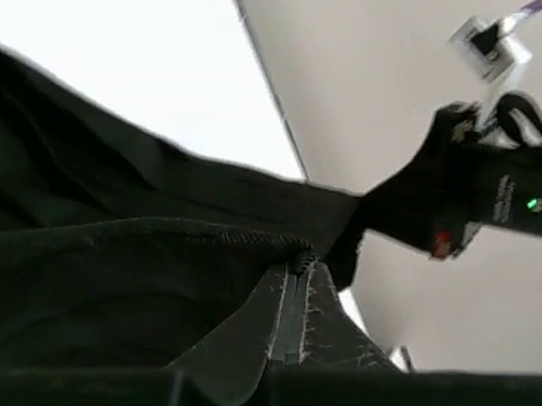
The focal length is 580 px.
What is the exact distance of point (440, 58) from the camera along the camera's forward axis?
2.491 feet

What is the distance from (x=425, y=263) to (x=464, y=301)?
0.08 meters

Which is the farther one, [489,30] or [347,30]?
[347,30]

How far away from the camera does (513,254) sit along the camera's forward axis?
0.79m

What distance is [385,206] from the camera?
16.55 inches

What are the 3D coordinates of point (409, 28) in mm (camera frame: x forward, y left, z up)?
(766, -186, 233)

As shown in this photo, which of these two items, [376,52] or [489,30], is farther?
[376,52]

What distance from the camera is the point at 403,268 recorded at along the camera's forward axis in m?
0.87

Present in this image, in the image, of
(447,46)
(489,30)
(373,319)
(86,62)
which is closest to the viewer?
(489,30)

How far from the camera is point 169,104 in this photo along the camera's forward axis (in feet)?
1.94

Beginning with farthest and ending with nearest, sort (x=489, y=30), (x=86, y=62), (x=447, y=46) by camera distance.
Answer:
(x=447, y=46) → (x=86, y=62) → (x=489, y=30)

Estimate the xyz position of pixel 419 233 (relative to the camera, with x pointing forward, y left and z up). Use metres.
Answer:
(0.405, -0.106, -0.022)

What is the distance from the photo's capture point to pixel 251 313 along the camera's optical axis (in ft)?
0.35

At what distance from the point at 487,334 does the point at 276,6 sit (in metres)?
0.57

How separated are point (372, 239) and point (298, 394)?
0.87 m

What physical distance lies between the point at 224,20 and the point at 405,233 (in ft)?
1.40

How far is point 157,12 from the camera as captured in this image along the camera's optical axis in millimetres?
612

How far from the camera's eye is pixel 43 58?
0.47 m

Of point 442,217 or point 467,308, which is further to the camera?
point 467,308

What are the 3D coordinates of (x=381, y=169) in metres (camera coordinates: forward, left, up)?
(0.844, -0.163, 0.049)

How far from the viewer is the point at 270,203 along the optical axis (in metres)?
0.41

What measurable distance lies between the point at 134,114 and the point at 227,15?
0.25 metres

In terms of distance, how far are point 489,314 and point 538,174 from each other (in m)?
0.54
